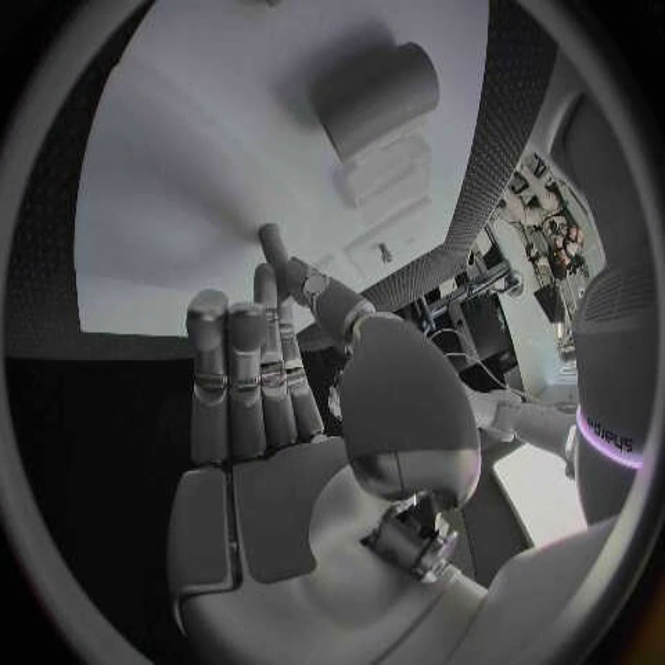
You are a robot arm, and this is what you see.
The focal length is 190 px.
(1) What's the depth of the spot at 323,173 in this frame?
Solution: About 11.3 cm
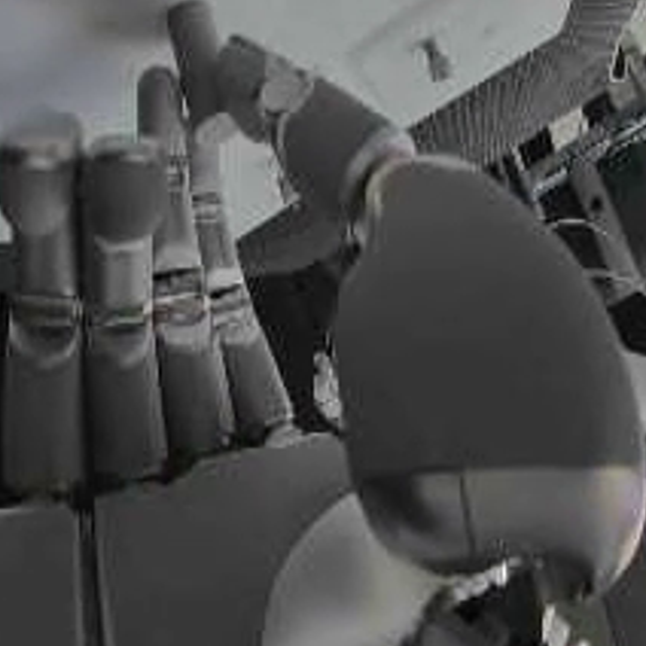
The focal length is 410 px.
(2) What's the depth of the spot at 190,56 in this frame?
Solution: About 10.7 cm
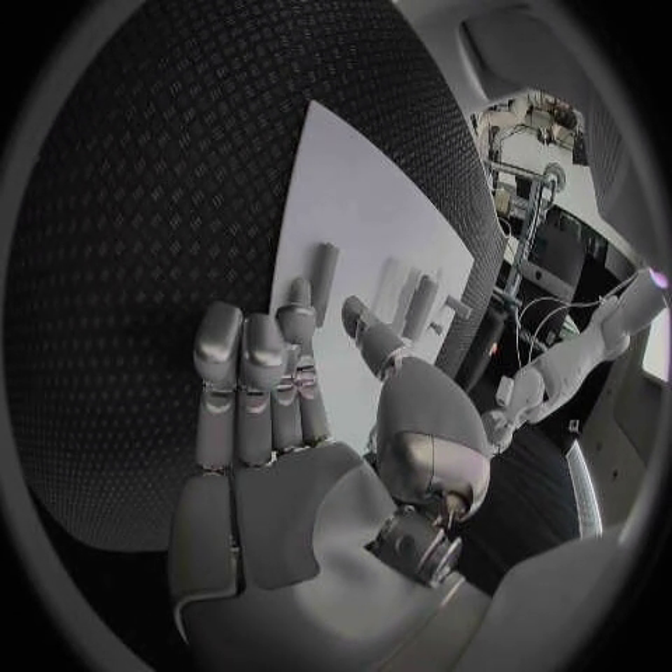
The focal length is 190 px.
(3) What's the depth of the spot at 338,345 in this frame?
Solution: About 18.3 cm
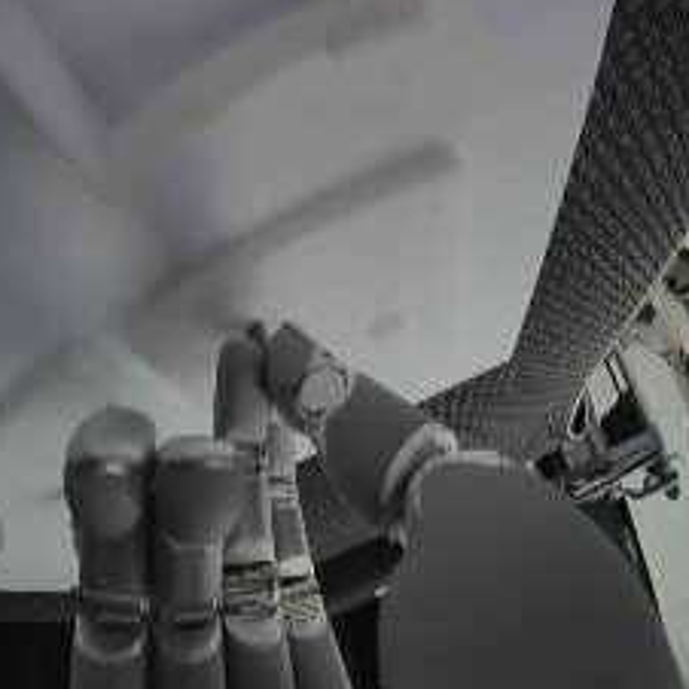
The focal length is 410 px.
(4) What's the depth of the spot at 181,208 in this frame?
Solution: About 10.3 cm
